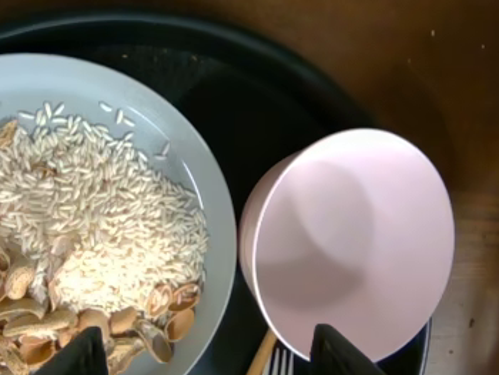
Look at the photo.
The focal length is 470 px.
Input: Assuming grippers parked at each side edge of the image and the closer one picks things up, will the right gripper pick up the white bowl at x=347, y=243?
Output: yes
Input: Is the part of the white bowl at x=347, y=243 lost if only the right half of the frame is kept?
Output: no
